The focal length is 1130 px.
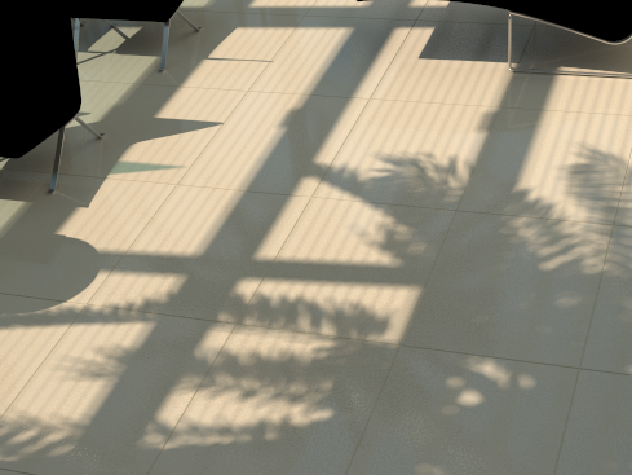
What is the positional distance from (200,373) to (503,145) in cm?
240

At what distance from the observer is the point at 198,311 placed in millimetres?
5563

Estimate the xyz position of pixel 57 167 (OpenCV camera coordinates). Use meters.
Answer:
(-1.50, -0.39, 6.68)

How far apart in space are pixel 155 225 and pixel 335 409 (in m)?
1.86

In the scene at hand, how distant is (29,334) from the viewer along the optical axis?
5.55 metres

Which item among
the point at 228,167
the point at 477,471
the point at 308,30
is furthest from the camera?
the point at 308,30

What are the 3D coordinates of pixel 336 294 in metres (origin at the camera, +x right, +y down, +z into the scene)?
(0.10, 0.28, 5.55)

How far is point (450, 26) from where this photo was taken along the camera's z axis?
7908 millimetres

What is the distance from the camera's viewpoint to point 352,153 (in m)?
6.66

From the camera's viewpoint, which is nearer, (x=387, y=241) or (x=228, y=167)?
(x=387, y=241)

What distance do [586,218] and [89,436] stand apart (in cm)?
275

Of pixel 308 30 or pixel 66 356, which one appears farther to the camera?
pixel 308 30

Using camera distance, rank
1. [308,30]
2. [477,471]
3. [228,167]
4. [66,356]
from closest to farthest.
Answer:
[477,471], [66,356], [228,167], [308,30]

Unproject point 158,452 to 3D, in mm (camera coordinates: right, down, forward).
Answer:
(-676, 918, 4764)

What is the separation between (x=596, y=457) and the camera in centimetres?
446

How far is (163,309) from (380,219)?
1274 mm

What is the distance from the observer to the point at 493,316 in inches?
208

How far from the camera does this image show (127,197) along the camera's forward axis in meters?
6.52

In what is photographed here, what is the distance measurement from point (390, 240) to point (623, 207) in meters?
1.22

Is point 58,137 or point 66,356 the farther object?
point 58,137

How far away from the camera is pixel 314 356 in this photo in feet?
17.0

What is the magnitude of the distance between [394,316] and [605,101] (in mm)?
2318

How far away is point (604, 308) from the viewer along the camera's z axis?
5.24 meters
